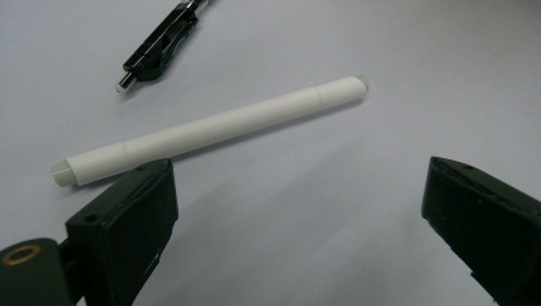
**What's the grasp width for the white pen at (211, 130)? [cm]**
roughly 1.2 centimetres

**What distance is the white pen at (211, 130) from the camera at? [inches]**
roughly 5.0 inches

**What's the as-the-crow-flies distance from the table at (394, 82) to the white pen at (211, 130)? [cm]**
roughly 10.7 centimetres

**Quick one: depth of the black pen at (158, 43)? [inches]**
roughly 5.6 inches

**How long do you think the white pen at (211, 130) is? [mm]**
roughly 149 millimetres

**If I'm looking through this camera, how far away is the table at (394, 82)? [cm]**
roughly 15.7 centimetres

